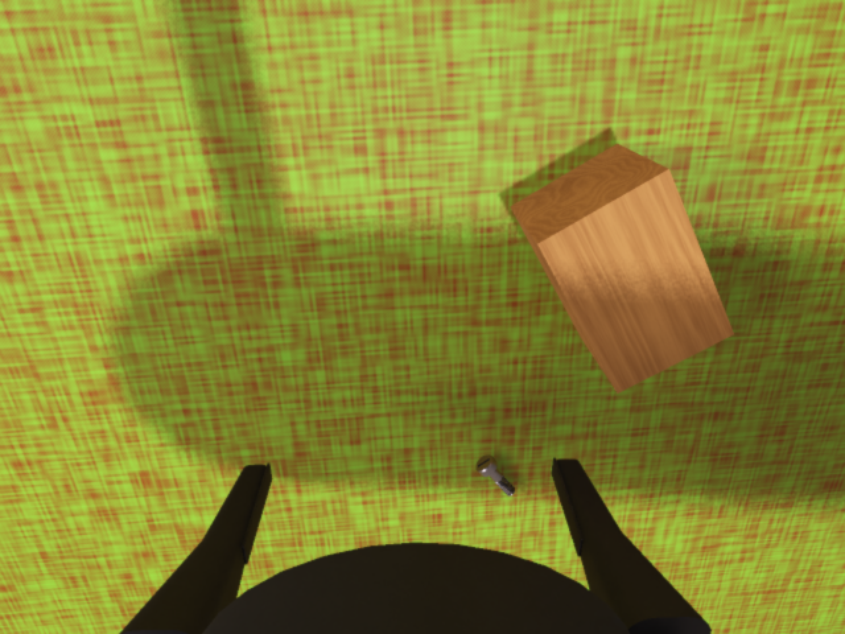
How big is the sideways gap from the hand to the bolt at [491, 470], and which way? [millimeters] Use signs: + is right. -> 29
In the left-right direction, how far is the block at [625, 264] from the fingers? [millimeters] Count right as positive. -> 55
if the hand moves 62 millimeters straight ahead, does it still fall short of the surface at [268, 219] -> No.
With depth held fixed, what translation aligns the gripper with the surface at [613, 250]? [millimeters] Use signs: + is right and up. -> (51, 58)
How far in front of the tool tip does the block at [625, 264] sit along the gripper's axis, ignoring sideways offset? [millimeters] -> 14
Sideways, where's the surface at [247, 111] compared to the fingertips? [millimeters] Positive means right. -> -43
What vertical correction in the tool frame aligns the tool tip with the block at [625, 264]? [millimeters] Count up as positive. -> 53
